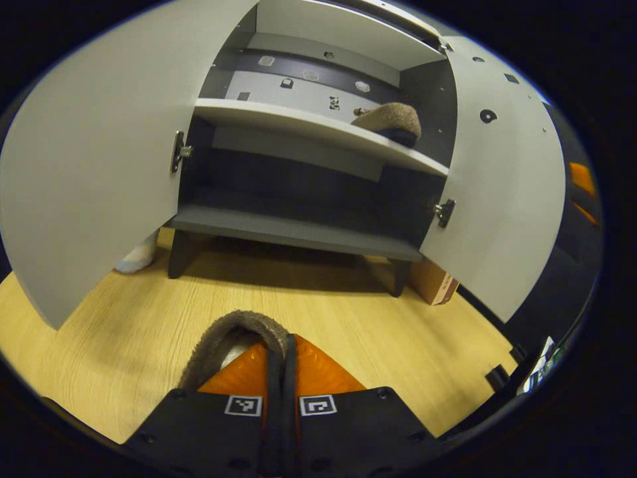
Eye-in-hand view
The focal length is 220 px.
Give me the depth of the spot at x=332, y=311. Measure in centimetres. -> Roughly 36.5 centimeters
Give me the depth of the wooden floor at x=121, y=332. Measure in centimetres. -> Roughly 16.0 centimeters
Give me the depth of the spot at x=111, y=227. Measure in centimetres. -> Roughly 11.0 centimeters
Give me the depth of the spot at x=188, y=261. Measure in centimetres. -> Roughly 35.9 centimeters
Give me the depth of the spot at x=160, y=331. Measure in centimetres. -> Roughly 19.8 centimeters
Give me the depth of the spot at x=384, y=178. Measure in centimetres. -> Roughly 58.4 centimeters
